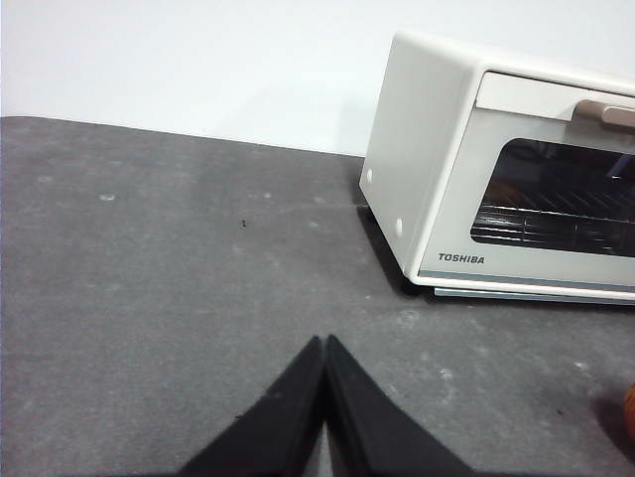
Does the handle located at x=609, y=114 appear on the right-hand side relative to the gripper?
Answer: yes
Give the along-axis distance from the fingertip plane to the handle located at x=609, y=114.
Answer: approx. 7.9 in
